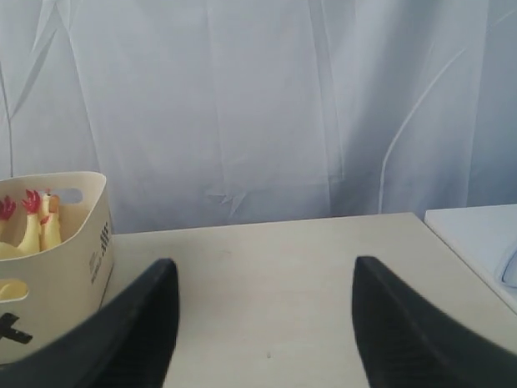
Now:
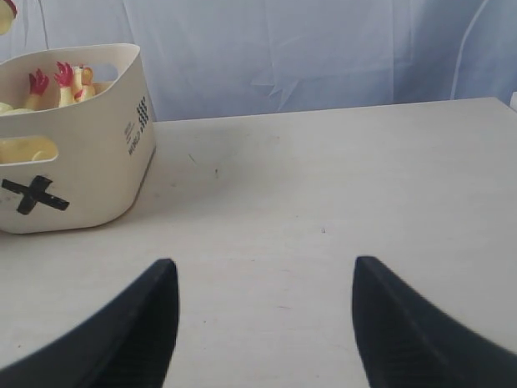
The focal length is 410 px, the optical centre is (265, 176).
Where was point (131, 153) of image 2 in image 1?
[93, 281]
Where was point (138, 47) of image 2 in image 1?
[104, 178]
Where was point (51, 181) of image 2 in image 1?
[18, 318]
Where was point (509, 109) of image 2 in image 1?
[423, 225]
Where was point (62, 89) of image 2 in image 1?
[30, 216]
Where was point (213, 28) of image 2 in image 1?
[172, 148]
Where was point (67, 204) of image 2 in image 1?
[30, 337]
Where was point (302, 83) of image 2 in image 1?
[251, 193]
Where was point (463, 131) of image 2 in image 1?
[386, 247]
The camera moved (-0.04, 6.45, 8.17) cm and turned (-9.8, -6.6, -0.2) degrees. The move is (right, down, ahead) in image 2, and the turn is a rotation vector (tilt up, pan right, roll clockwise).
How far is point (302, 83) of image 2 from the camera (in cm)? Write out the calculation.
Match in image 1: (251, 193)
Lens distortion: small
Without the rotation = (251, 193) rotated by (9.8, 6.6, 0.2) degrees = (299, 122)
Shift in y = 122 - 83 = 39 px
Pixels from centre = 122 - 176 = -54 px
Depth = (focal length · move down - pixels from centre · move ahead) / shift = (410 · 6.45 - (-54) · 8.17) / 39 = (2644.5 - (-441.18)) / 39 = 3085.68 / 39 = 79.1 cm
